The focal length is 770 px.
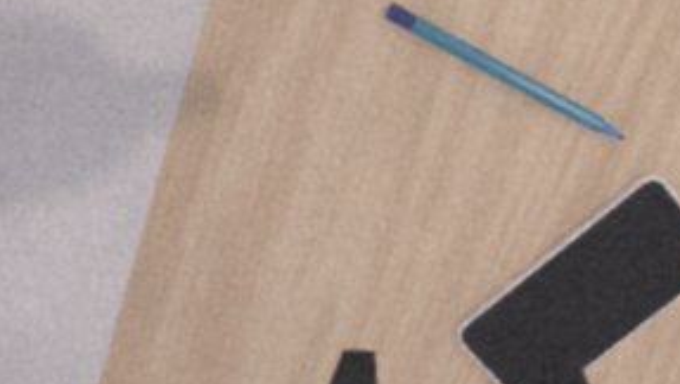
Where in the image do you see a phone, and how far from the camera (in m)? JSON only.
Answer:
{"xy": [591, 288], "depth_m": 0.421}

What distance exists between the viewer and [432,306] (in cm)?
43.9

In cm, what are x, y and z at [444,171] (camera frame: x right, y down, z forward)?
(5.8, -1.1, 42.0)

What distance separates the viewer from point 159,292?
17.68 inches

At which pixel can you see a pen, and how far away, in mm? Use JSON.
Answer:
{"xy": [498, 69], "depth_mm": 396}

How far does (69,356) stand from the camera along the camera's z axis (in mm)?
463

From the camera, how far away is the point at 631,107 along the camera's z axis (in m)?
0.403

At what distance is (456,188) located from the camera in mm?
422

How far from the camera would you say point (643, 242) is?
412 mm

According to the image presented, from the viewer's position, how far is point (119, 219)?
1.446 ft

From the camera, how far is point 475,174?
419mm
